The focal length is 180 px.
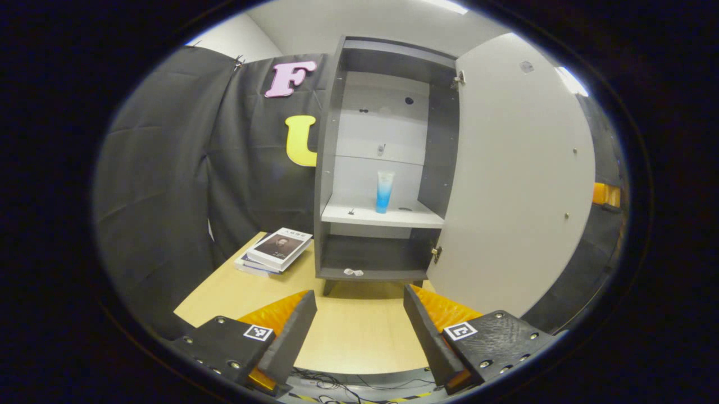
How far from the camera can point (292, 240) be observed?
0.719 metres

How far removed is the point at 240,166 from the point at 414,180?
3.069 ft

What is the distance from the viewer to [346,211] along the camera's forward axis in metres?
0.513

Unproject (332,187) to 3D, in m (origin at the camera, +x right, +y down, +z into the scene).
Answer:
(-0.099, -0.075, 0.678)

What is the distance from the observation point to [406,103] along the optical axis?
636mm

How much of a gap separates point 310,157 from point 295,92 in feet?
1.633

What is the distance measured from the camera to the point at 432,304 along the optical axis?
104 millimetres

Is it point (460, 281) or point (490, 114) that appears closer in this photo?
point (490, 114)

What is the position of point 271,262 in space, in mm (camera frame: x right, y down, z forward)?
(-313, 238, 564)

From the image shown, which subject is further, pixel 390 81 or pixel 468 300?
pixel 390 81

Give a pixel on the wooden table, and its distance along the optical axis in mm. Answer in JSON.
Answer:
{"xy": [353, 331], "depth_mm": 407}

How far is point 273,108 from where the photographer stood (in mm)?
814

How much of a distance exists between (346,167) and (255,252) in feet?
1.717

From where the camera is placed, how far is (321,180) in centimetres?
41.2

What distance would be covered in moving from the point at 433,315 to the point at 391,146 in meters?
0.698

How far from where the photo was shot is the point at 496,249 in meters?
0.251

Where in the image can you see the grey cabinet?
(328, 168)

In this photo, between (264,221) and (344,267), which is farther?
(264,221)

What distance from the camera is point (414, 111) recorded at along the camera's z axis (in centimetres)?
64.7
